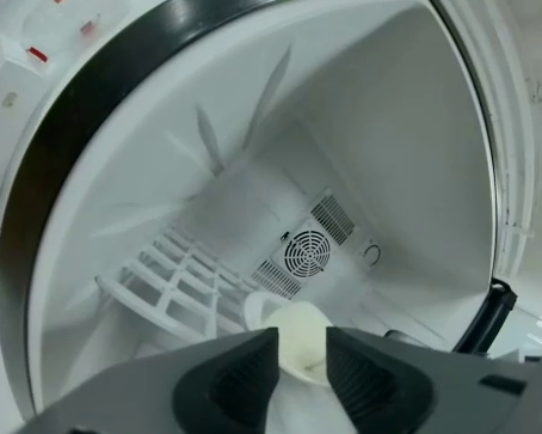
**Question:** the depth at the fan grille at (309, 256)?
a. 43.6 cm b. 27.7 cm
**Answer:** b. 27.7 cm

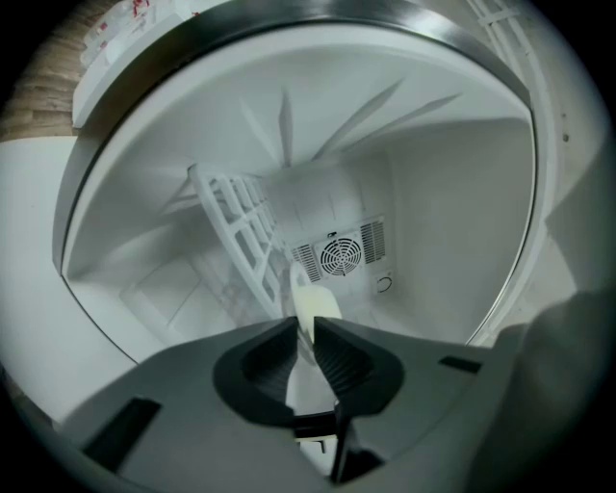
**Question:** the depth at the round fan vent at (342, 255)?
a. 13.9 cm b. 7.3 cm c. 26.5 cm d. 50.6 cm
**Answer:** c. 26.5 cm

